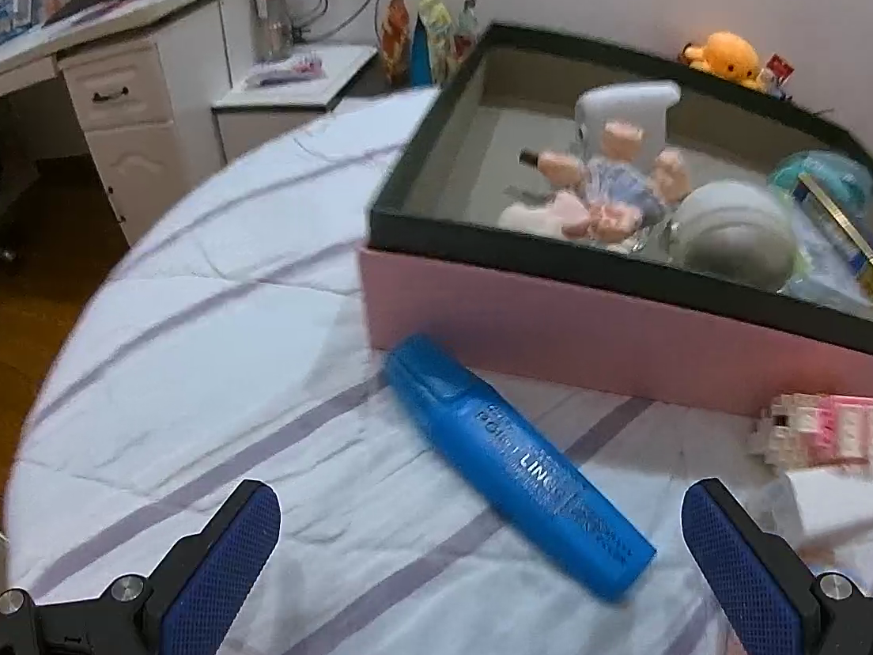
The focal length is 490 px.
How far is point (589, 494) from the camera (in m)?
0.130
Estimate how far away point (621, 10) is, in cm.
97.2
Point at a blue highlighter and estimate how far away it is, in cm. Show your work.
Position in the image: (525, 477)
Edges: (485, 496), (542, 436)
Span in the image = √((542 - 485)² + (496 - 436)²) = 83 px
Physical span ≈ 2.4 cm
Depth = focal length × physical span / span in the image = 490 × 2.4 / 83 = 14.2 cm
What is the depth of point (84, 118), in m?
0.729
